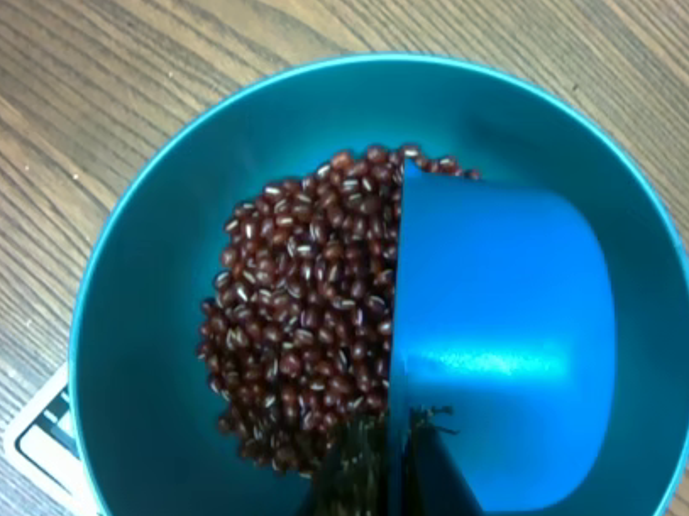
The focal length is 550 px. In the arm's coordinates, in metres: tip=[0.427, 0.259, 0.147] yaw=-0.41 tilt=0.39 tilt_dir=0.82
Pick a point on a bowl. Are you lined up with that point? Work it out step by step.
Bowl: at (188, 499)
Where the gripper would land: (367, 332)
Offset right in the image ≈ -0.055 m
Offset up in the image ≈ -0.047 m
Image right, in the arm's axes = (cos(yaw), sin(yaw)) = (cos(-0.41), sin(-0.41)) = (0.917, -0.399)
Image up, in the arm's axes = (-sin(yaw), cos(yaw)) = (0.399, 0.917)
Move = offset right * image right + offset up * image up = -0.055 * (0.917, -0.399) + (-0.047) * (0.399, 0.917) = (-0.069, -0.021) m
Goal = tip + move = (0.427, 0.259) + (-0.069, -0.021) = (0.358, 0.238) m
Distance to move = sqrt((-0.069)^2 + (-0.021)^2) = 0.072 m
Lined up (within 0.02 m)? 0.072 >= 0.02, so no
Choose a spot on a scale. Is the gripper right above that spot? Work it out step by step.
Scale: at (41, 442)
Where the gripper would land: (367, 332)
Offset right in the image ≈ -0.128 m
Offset up in the image ≈ -0.052 m
Image right, in the arm's axes = (cos(yaw), sin(yaw)) = (cos(-0.41), sin(-0.41)) = (0.917, -0.399)
Image up, in the arm's axes = (-sin(yaw), cos(yaw)) = (0.399, 0.917)
Move = offset right * image right + offset up * image up = -0.128 * (0.917, -0.399) + (-0.052) * (0.399, 0.917) = (-0.138, 0.003) m
Goal = tip + move = (0.427, 0.259) + (-0.138, 0.003) = (0.289, 0.262) m
Distance to move = sqrt((-0.138)^2 + 0.003^2) = 0.138 m
Lined up (within 0.02 m)? 0.138 >= 0.02, so no
